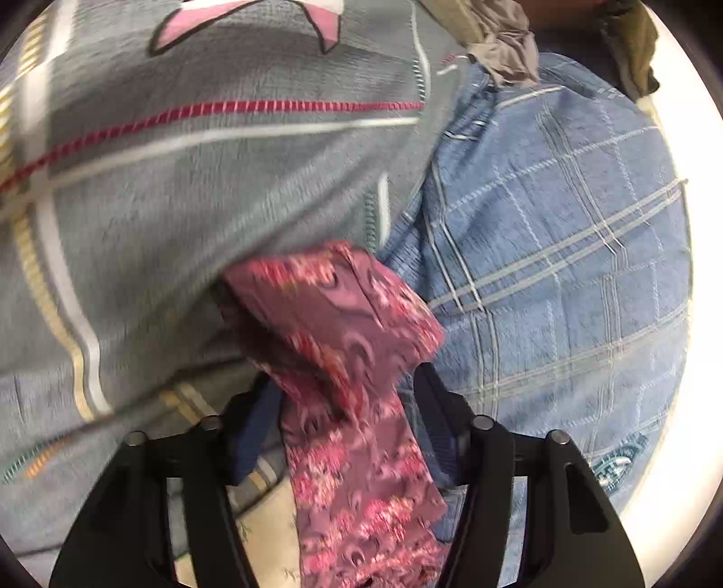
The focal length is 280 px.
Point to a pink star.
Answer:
(185,24)

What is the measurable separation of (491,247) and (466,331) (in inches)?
2.92

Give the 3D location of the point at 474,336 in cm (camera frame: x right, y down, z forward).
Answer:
(10.6, 3.4, 22.3)

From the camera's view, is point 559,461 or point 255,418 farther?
point 255,418

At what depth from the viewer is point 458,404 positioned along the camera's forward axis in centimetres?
8.4

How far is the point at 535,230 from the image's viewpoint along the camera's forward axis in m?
0.182

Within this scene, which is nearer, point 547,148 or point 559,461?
point 559,461

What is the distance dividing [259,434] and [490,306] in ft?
0.651

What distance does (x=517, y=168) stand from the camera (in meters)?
0.171

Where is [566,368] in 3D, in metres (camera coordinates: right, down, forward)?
(0.211, 0.069, 0.206)

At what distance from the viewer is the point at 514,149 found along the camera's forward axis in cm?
16.9

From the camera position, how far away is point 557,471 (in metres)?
0.049

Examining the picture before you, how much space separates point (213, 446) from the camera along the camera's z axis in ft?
0.208

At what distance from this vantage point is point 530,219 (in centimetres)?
18.0

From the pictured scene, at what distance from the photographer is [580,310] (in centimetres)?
19.1

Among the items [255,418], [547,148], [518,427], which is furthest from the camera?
[518,427]

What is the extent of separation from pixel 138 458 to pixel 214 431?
2.7 centimetres

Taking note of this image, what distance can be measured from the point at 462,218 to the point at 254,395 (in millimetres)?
181
